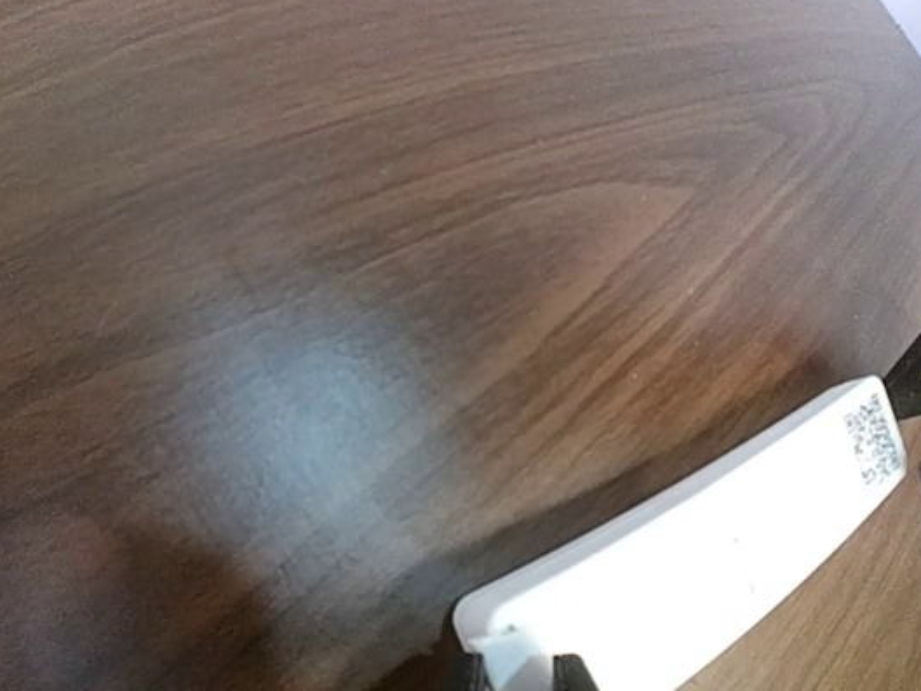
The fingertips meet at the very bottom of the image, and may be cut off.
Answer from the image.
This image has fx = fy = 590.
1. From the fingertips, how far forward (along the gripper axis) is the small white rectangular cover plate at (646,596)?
About 17mm.
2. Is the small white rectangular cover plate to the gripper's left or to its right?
Right.
